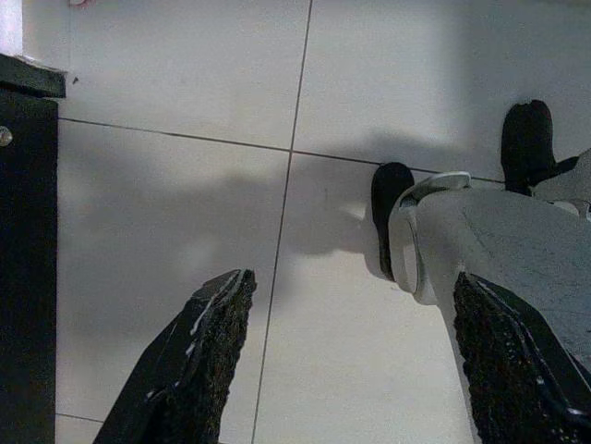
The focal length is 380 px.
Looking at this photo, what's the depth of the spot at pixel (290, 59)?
57.2 cm
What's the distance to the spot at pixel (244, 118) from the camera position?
58.4 cm
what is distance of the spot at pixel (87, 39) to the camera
57.3 cm
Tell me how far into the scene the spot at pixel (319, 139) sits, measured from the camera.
58.7 cm
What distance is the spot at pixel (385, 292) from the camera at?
61.9 cm
